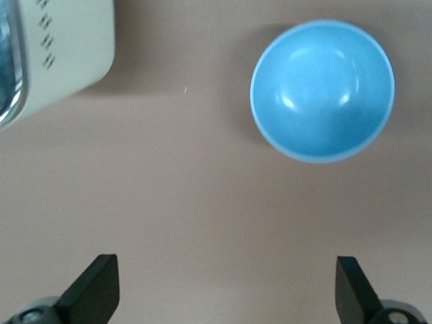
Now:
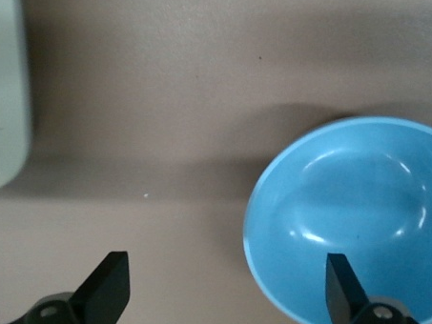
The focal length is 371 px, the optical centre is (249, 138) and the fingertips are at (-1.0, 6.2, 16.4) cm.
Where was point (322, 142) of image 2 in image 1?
[294, 40]
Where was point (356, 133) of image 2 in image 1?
[313, 33]
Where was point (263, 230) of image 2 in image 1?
[261, 98]
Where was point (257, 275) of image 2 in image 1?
[258, 122]
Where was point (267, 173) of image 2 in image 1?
[261, 60]
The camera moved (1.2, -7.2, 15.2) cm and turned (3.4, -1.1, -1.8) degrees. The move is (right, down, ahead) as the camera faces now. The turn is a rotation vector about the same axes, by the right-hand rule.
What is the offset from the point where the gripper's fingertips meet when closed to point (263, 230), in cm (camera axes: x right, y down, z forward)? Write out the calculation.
In image 1: (261, 98)
Lens distortion: small
With the camera's turn undone = (261, 98) rotated by (-3.4, 1.1, 1.8) degrees = (269, 121)
Disparity in y = 121 - 230 = -109 px
Pixels from centre = 121 - 138 = -17 px
Depth = (focal length * move down - pixels from centre * move ahead) / disparity = (371 * (-7.2) - (-17) * 15.2) / (-109) = (-2671.2 - (-258.4)) / (-109) = -2412.8 / (-109) = 22.1 cm
Right of the camera = (x - centre x) * depth / focal length = (263 - 249) * 22.1 / 371 = 0.8 cm
Down from the camera = (y - centre y) * depth / focal length = (230 - 138) * 22.1 / 371 = 5.5 cm
Offset = (right, down, depth) - fingertips = (0.8, 5.5, 22.1) - (-1.0, 6.2, 16.4) = (1.8, -0.7, 5.7) cm
Would the fingertips close on that exact spot? no
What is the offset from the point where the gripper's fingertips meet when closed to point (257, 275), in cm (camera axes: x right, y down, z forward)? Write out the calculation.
In image 1: (258, 122)
Lens distortion: small
With the camera's turn undone = (258, 122) rotated by (-3.4, 1.1, 1.8) degrees = (265, 144)
Disparity in y = 144 - 275 = -131 px
Pixels from centre = 144 - 138 = 6 px
Depth = (focal length * move down - pixels from centre * move ahead) / disparity = (371 * (-7.2) - 6 * 15.2) / (-131) = (-2671.2 - 91.2) / (-131) = -2762.4 / (-131) = 21.1 cm
Right of the camera = (x - centre x) * depth / focal length = (257 - 249) * 21.1 / 371 = 0.5 cm
Down from the camera = (y - centre y) * depth / focal length = (275 - 138) * 21.1 / 371 = 7.8 cm
Offset = (right, down, depth) - fingertips = (0.5, 7.8, 21.1) - (-1.0, 6.2, 16.4) = (1.5, 1.6, 4.7) cm
Would the fingertips close on that exact spot? no
